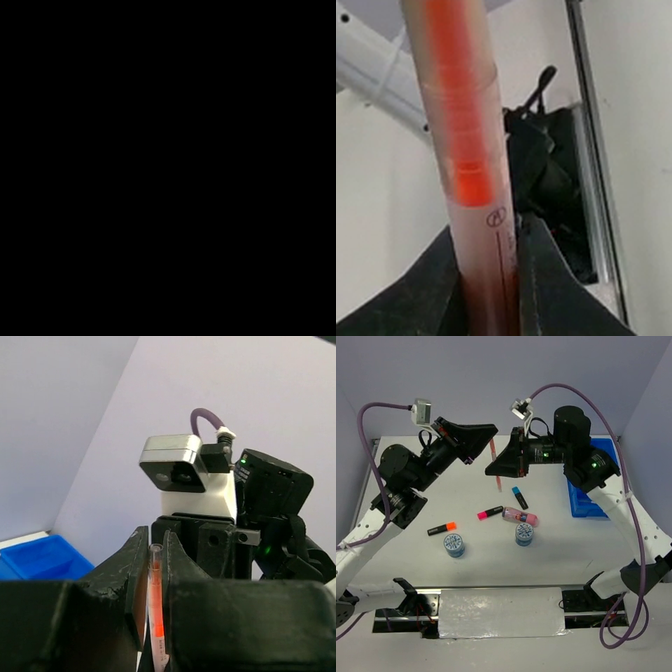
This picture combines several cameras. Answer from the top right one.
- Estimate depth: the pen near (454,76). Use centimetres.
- Estimated at 8.4 cm.
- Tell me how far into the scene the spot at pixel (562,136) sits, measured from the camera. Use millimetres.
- About 711 mm.
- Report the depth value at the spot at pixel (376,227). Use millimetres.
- The depth is 826 mm.
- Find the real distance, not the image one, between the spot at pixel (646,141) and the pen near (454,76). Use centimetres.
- approx 59.7 cm
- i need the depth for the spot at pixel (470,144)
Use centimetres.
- 9.3 cm from the camera.
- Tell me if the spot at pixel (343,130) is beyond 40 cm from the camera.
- Yep.
